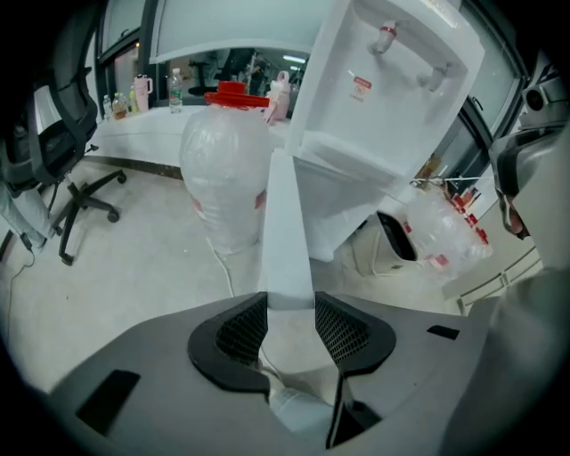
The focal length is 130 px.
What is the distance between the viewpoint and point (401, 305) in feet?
1.795

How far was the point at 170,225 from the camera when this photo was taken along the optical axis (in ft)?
1.678

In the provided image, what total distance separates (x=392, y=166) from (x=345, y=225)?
263 mm

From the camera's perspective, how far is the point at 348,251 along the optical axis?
665 mm

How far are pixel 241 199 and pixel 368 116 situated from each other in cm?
35.2

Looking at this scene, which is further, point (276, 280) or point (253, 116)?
point (253, 116)

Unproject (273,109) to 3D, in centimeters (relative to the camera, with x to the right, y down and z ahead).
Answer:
(-5.7, -47.4, 44.3)

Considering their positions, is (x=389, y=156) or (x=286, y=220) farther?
(x=389, y=156)

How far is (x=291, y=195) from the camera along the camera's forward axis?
146mm

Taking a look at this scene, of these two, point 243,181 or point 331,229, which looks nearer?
point 243,181

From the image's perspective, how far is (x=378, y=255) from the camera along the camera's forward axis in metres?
0.479

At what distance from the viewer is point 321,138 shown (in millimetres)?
223

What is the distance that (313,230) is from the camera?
586mm

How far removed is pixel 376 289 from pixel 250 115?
0.822 metres

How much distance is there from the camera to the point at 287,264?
0.110 meters

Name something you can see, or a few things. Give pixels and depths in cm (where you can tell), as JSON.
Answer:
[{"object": "door", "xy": [285, 222], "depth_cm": 12.8}, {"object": "office chair", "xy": [62, 150]}]

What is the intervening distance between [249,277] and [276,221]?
42.6cm

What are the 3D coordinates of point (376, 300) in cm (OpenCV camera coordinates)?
(42.6, 35.8, 53.4)
